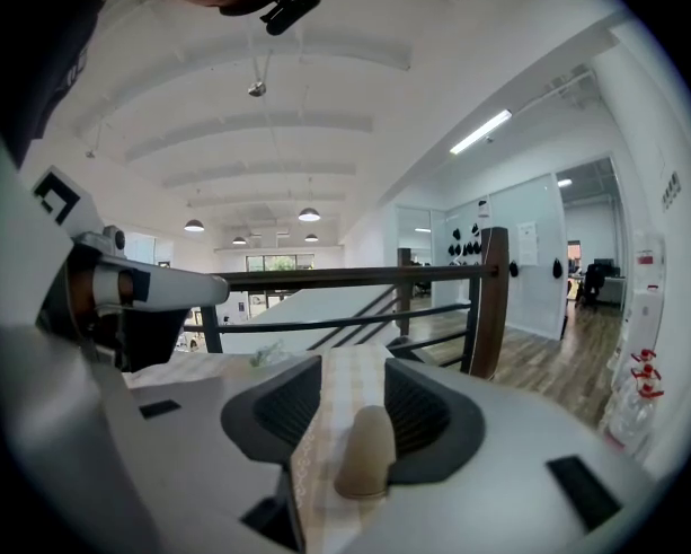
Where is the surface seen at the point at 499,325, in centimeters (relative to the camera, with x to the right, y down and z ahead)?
(107.4, 34.5, 90.6)

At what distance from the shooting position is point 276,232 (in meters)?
6.255

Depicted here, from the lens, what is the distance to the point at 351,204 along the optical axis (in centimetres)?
461.3

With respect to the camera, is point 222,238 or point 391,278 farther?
point 222,238

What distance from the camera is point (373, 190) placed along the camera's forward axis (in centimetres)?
288.8

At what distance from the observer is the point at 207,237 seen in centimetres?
588.7

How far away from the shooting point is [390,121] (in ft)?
6.378

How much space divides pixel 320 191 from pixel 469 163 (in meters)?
4.113

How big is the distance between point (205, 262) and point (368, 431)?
7944 mm

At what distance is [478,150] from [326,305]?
4036 millimetres

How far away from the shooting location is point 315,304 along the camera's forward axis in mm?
2234

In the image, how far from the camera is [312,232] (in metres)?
6.729

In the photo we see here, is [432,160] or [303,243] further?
[303,243]

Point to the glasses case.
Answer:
(366, 450)

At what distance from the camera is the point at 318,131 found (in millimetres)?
2688

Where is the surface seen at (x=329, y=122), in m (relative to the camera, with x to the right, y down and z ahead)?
(-0.320, -2.845, 2.482)

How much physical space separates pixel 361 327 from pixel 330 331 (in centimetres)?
42.9

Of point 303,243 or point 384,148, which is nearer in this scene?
point 384,148
